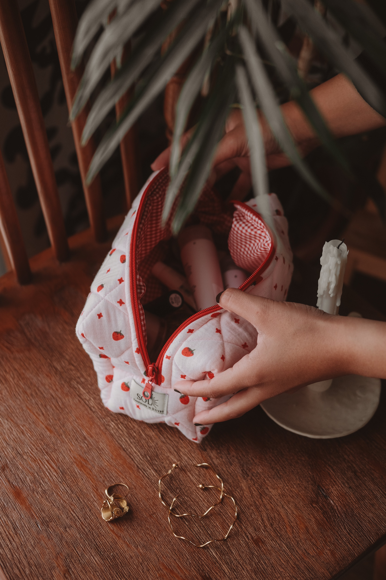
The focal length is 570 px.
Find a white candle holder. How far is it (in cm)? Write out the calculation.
Pixel: (328, 394)
Opposite edges: (323, 438), (338, 241)
Size in pixels = √((338 - 323)² + (438 - 241)²) = 198 px
Real size ≈ 17.8 cm
Distance from the camera = focal length · real size / size in pixels = 570 · 17.8 / 198 = 51.2 cm
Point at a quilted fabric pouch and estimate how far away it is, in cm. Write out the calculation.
Pixel: (197, 333)
Opposite edges: (116, 412), (271, 194)
Size in pixels = √((271 - 116)² + (412 - 194)²) = 267 px
Real size ≈ 22.8 cm
Distance from the camera = focal length · real size / size in pixels = 570 · 22.8 / 267 = 48.7 cm
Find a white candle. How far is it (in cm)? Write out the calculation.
Pixel: (331, 288)
Opposite edges: (319, 391), (335, 239)
Size in pixels = √((335 - 319)² + (391 - 239)²) = 153 px
Real size ≈ 12.0 cm
Distance from the camera = focal length · real size / size in pixels = 570 · 12.0 / 153 = 44.7 cm
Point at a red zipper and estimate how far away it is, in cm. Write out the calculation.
Pixel: (143, 351)
Opposite edges: (143, 390), (239, 202)
Size in pixels = √((239 - 143)² + (390 - 202)²) = 211 px
Real size ≈ 17.4 cm
Distance from the camera = focal length · real size / size in pixels = 570 · 17.4 / 211 = 47.0 cm
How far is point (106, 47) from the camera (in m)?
0.344
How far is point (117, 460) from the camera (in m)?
0.488
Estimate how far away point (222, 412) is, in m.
0.464
